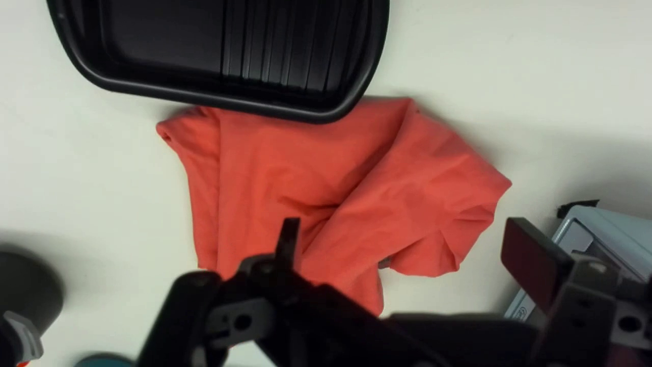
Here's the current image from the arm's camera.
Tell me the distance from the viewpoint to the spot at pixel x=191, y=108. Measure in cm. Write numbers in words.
Thirty-five centimetres.
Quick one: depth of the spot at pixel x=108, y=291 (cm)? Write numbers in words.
Forty-five centimetres.
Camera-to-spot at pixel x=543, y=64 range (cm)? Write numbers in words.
Thirty-four centimetres.
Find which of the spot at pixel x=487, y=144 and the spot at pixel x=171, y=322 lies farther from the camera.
The spot at pixel x=487, y=144.
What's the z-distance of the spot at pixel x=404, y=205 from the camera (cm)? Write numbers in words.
Thirty-three centimetres.
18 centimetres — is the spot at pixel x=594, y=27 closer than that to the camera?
No.
